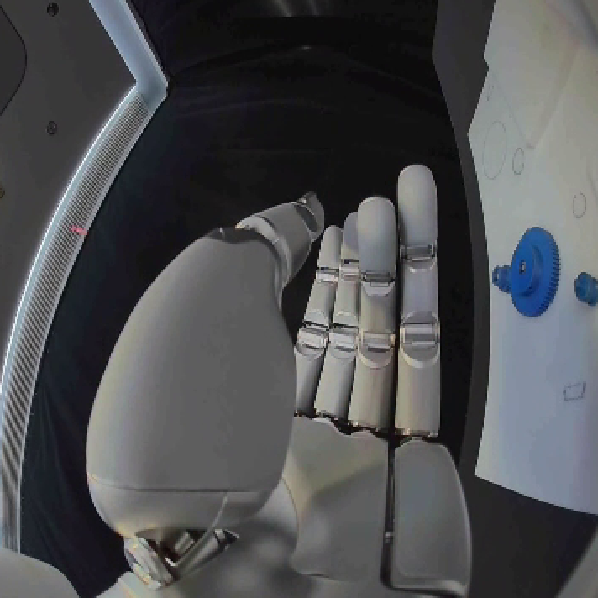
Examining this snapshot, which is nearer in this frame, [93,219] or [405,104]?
[405,104]

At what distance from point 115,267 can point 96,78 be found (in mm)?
1174

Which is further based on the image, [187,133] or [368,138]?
[187,133]

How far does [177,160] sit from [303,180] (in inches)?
25.90

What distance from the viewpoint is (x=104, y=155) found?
3.231ft

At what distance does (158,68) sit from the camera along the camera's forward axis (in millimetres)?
1066

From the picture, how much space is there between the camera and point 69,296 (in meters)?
0.863

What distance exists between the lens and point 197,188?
798 millimetres

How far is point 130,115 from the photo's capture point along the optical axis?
1049 millimetres

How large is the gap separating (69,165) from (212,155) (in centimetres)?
106.5

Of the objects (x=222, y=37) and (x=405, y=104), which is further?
(x=222, y=37)

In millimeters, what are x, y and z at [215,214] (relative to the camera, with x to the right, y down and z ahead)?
(-287, -237, 737)

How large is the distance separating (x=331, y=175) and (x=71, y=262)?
1.484 m

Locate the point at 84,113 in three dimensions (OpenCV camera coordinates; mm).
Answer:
(-1343, -958, 835)

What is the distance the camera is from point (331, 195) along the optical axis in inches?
25.44

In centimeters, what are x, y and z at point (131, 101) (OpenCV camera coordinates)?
(-110.1, -107.9, 103.5)

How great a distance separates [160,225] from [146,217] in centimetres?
12.5

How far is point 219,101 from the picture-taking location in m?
0.935

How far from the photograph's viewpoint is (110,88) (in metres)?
0.919

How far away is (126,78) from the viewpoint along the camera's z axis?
0.988 m

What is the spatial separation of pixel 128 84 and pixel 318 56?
1327mm
